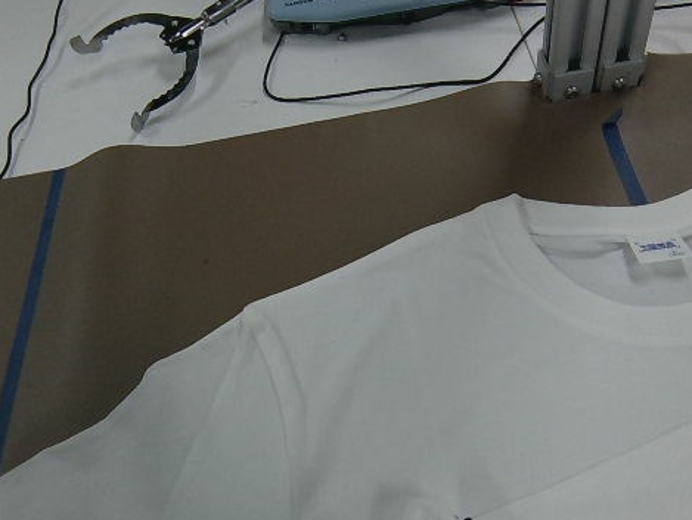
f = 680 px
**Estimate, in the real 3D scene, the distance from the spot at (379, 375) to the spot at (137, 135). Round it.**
Estimated: 45cm.

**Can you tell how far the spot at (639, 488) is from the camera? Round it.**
Approximately 32cm.

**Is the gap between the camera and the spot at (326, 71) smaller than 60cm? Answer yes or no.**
no

